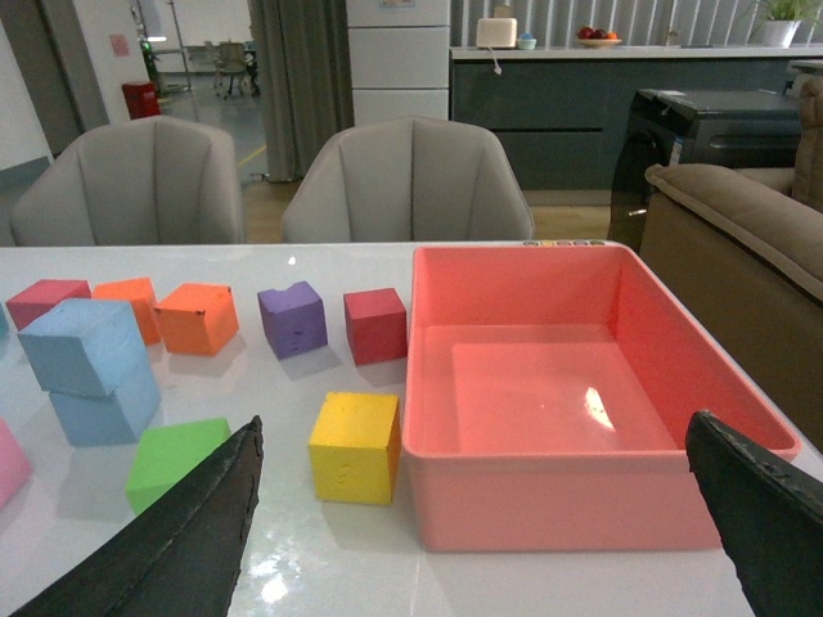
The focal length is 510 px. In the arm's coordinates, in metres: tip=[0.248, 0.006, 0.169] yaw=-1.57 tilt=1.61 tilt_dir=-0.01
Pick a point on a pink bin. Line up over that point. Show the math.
Pink bin: pixel (565, 495)
Spot straight below the gripper: below the image
Gap right in the image: about 0.084 m
Gap up in the image: about 0.156 m
Image right, in the arm's axes = (cos(yaw), sin(yaw)) = (cos(-1.57), sin(-1.57)) = (0.001, -1.000)
Image up, in the arm's axes = (-sin(yaw), cos(yaw)) = (1.000, 0.001)
Move = gap right * image right + gap up * image up = 0.084 * (0.001, -1.000) + 0.156 * (1.000, 0.001) = (0.156, -0.084) m
Target = tip + move = (0.248, 0.006) + (0.156, -0.084) = (0.404, -0.078) m
Length of the move = sqrt(0.156^2 + (-0.084)^2) = 0.177 m
Lined up before the move (within 0.02 m)? 0.177 >= 0.02, so no
